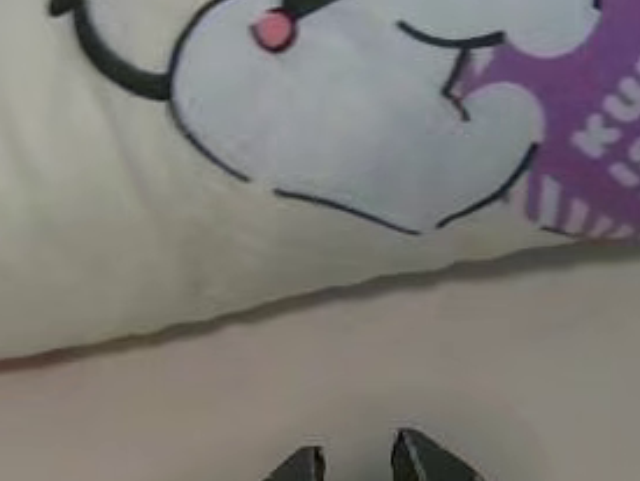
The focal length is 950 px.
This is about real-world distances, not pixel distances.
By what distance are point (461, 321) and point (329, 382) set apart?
0.041 m

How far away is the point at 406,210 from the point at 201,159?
5.0 centimetres

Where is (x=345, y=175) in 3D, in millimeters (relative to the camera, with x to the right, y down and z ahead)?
(6, -15, 225)

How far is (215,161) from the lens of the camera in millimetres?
225

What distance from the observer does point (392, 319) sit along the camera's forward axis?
272 millimetres

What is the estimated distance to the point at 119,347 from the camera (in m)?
0.280

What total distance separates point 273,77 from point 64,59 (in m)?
0.051

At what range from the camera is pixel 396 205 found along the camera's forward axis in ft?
0.754

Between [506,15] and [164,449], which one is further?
[164,449]

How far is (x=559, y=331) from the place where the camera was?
0.263 meters

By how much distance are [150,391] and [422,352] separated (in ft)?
0.259

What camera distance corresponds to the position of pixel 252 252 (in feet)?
0.779

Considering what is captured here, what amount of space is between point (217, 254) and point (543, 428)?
0.097m

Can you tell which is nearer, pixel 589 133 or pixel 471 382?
pixel 589 133

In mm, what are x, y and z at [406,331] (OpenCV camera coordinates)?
(24, 26, 269)

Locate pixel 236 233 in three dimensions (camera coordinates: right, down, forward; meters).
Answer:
(-0.021, -0.001, 0.234)

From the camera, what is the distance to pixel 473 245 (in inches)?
9.66

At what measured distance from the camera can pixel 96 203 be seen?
231mm

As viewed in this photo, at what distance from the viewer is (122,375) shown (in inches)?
10.83

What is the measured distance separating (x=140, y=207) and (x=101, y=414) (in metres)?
0.073

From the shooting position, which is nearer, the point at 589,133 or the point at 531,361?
the point at 589,133
